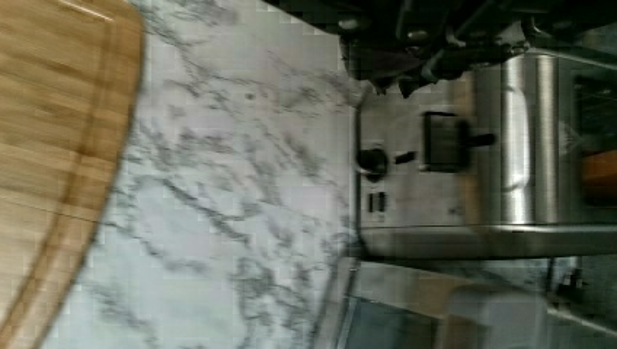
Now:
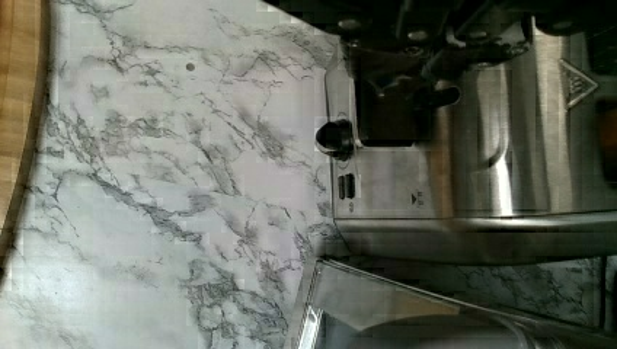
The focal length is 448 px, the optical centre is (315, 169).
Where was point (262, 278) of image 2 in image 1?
[295, 276]
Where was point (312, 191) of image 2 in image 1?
[336, 206]
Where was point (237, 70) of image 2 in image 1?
[285, 102]
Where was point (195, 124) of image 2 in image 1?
[251, 144]
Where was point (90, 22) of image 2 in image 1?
[172, 52]
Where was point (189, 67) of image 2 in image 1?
[249, 97]
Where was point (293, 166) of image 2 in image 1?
[324, 184]
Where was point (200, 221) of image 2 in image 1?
[248, 225]
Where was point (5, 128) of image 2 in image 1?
[102, 136]
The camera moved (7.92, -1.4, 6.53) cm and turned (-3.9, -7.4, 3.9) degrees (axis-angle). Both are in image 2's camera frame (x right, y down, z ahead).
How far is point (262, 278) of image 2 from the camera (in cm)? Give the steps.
Same point in image 1: (295, 276)
Lens distortion: small
With the camera's turn undone = (295, 276) rotated by (3.9, 7.4, -3.9) degrees = (359, 244)
Disparity in x = 359 - 262 = 97 px
Pixels from centre = 359 - 315 = 44 px
Depth = (focal length * move right - pixels from centre * move ahead) / disparity = (448 * 7.92 - 44 * 6.53) / 97 = (3548.16 - 287.32) / 97 = 3260.84 / 97 = 33.6 cm
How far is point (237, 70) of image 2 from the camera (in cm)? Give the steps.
Same point in image 1: (285, 102)
Lens distortion: small
With the camera's turn undone = (285, 102) rotated by (3.9, 7.4, -3.9) degrees = (337, 71)
Disparity in x = 337 - 237 = 100 px
Pixels from centre = 337 - 315 = 22 px
Depth = (focal length * move right - pixels from centre * move ahead) / disparity = (448 * 7.92 - 22 * 6.53) / 100 = (3548.16 - 143.66) / 100 = 3404.5 / 100 = 34.0 cm
